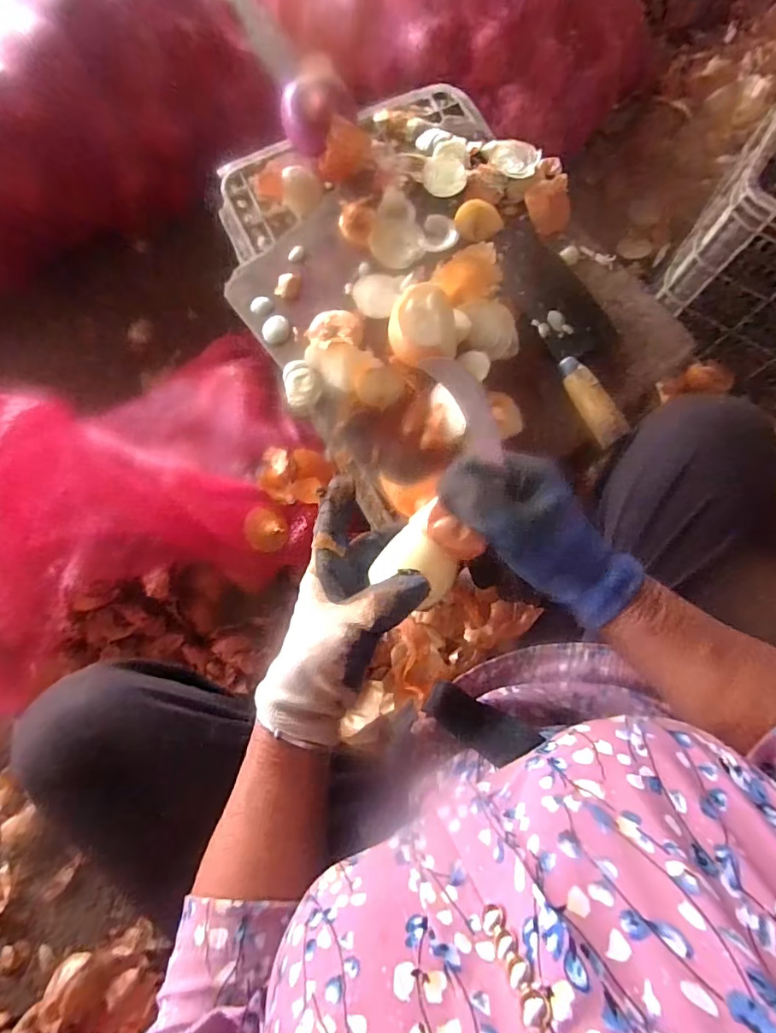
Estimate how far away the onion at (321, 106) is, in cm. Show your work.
Endpoints: (316, 64), (316, 158)
Actual span ≈ 9.9 cm
Span in pixels = 158 - 64 = 94 px
Focal length ≈ 490 px
Depth = focal length * actual span / span in pixels = 490 * 9.9 / 94 = 51.6 cm
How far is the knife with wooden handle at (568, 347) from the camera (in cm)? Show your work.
Endpoints: (510, 223), (629, 429)
Actual span ≈ 23.0 cm
Span in pixels = sqrt((629 - 510)^2 + (429 - 223)^2) = 238 px
Depth = focal length * actual span / span in pixels = 490 * 23.0 / 238 = 47.4 cm
